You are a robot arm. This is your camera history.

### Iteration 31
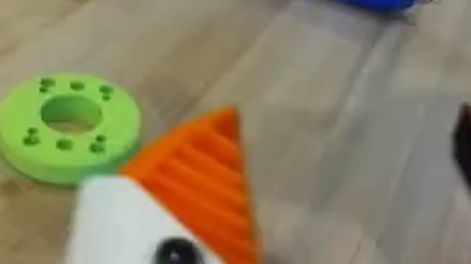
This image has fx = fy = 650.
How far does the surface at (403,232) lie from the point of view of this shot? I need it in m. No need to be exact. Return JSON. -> {"value_m": 0.41}
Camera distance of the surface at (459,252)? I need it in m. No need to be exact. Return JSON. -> {"value_m": 0.40}

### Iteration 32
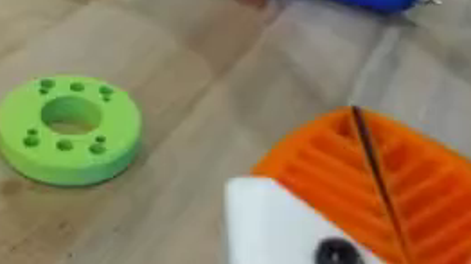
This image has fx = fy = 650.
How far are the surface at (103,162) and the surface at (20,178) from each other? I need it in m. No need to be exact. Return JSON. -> {"value_m": 0.05}
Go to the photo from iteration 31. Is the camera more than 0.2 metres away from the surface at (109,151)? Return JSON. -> {"value": true}
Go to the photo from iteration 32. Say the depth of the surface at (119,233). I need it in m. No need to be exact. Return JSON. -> {"value_m": 0.36}

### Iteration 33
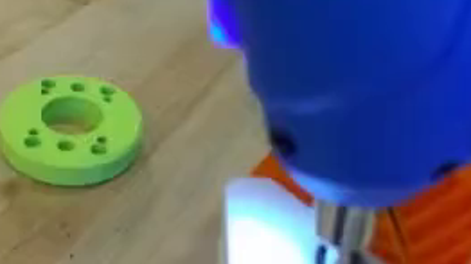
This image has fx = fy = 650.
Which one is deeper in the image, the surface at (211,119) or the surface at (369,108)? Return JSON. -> {"value": "surface at (211,119)"}
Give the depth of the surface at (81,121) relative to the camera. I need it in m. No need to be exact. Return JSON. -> {"value_m": 0.41}
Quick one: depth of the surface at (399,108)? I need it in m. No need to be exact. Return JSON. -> {"value_m": 0.11}
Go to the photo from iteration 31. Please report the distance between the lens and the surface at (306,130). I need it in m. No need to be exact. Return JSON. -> {"value_m": 0.46}

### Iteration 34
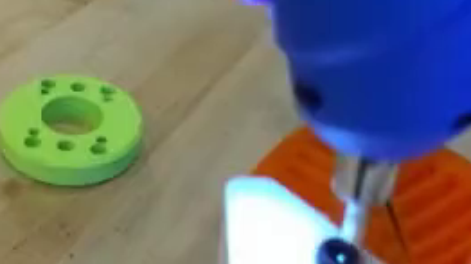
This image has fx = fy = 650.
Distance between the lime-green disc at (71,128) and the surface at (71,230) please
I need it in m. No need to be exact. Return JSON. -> {"value_m": 0.08}

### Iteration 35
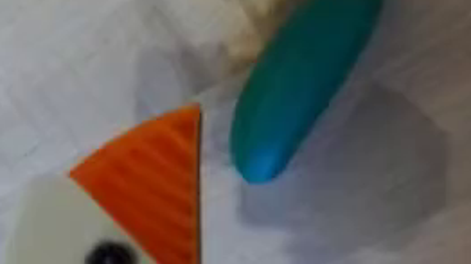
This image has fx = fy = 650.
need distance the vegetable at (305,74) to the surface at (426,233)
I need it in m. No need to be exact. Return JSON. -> {"value_m": 0.09}
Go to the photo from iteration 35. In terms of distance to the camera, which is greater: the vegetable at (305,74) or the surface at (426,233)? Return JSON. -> {"value": "surface at (426,233)"}

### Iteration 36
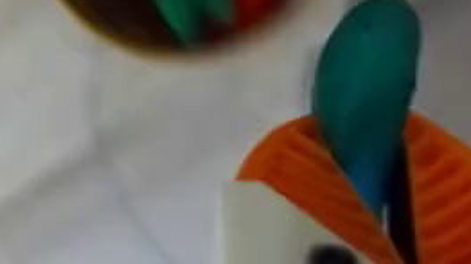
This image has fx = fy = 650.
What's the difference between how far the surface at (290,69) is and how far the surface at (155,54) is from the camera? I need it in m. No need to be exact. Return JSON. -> {"value_m": 0.09}
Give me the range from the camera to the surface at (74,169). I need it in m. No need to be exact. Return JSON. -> {"value_m": 0.40}
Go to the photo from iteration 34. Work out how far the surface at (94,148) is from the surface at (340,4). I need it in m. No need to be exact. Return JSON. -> {"value_m": 0.31}
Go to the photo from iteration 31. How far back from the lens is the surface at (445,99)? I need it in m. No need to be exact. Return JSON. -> {"value_m": 0.53}
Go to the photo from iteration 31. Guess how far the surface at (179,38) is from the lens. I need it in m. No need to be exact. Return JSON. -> {"value_m": 0.52}
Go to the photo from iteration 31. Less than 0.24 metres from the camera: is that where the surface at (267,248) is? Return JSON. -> {"value": false}
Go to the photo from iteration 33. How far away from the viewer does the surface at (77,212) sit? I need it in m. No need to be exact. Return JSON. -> {"value_m": 0.37}
